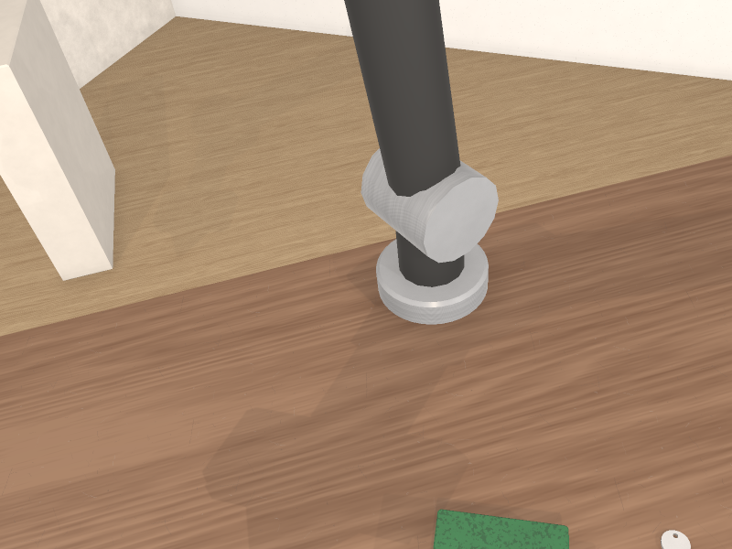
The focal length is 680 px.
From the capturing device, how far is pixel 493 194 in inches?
26.08

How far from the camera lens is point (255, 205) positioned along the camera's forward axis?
2269 mm

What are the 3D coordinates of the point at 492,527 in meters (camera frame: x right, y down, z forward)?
(0.101, 0.201, 0.543)

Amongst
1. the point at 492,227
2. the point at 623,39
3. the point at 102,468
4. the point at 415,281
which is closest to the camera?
the point at 102,468

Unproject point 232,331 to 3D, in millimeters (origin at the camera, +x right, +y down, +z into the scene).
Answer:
(-148, 64, 759)

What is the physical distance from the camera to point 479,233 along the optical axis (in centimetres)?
68.5

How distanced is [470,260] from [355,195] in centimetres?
152.9

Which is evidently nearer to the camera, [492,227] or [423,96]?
[423,96]

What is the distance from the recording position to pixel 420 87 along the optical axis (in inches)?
21.72

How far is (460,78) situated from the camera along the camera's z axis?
271.0cm

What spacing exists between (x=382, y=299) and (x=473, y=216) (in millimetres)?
157

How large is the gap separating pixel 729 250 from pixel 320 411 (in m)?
0.491

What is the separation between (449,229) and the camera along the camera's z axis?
2.136 feet

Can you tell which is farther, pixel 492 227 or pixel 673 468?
pixel 492 227

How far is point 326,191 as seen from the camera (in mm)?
2282

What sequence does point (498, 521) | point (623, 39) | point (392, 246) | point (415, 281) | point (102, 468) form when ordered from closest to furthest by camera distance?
1. point (498, 521)
2. point (102, 468)
3. point (415, 281)
4. point (392, 246)
5. point (623, 39)

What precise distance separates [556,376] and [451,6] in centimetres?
240.9

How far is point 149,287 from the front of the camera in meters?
2.041

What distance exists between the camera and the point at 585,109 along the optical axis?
246.8 centimetres

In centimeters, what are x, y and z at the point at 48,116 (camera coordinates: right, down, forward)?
(-85.8, -42.7, 184.9)

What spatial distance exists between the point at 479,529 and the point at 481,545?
1.3 cm

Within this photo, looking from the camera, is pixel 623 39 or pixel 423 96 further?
pixel 623 39
